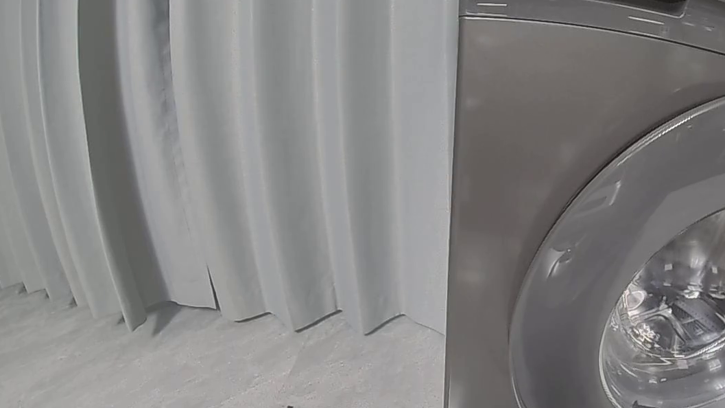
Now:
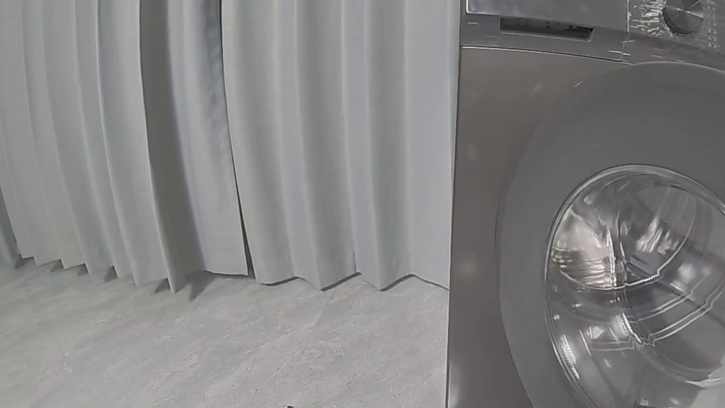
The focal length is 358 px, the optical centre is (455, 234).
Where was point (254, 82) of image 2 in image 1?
[209, 84]
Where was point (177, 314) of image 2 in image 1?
[136, 354]
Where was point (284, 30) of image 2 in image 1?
[242, 19]
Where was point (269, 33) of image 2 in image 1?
[227, 23]
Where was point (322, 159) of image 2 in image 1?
[291, 176]
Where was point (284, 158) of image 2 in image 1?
[248, 175]
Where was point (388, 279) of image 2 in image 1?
[373, 321]
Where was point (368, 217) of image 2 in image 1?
[348, 247]
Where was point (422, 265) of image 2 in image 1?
[413, 303]
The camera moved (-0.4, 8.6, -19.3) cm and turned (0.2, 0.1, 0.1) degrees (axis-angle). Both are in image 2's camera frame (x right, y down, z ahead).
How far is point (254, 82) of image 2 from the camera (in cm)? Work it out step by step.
Match in image 1: (209, 84)
Lens distortion: too large to triangulate
Estimated depth ≈ 89.6 cm
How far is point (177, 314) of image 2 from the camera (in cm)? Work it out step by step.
Match in image 1: (136, 354)
Lens distortion: too large to triangulate
Estimated depth ≈ 95.9 cm
